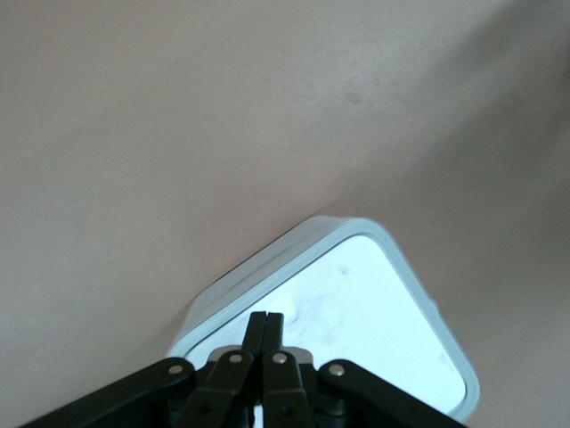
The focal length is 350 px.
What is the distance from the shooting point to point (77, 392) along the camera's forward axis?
0.954 ft

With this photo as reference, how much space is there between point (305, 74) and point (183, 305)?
22.8cm

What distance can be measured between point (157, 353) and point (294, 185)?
0.19 meters

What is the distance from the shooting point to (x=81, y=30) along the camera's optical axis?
27.5 cm

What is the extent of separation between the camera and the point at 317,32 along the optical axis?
0.991 feet

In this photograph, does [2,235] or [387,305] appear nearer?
[387,305]

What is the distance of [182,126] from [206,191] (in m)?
0.06

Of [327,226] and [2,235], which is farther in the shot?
[2,235]

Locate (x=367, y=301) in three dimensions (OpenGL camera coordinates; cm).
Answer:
(4.6, -4.8, -19.8)

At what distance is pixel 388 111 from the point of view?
315 millimetres

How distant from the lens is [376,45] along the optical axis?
0.31m

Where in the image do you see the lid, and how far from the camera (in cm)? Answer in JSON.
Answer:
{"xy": [374, 302], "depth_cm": 19.9}

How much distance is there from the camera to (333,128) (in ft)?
1.01

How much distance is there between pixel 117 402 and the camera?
0.308 feet

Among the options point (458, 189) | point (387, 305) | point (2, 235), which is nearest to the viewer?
point (387, 305)

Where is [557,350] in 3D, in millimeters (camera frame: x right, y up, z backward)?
(283, -140, -360)

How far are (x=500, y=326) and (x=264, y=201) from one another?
271mm

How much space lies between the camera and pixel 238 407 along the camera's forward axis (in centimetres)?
9.4
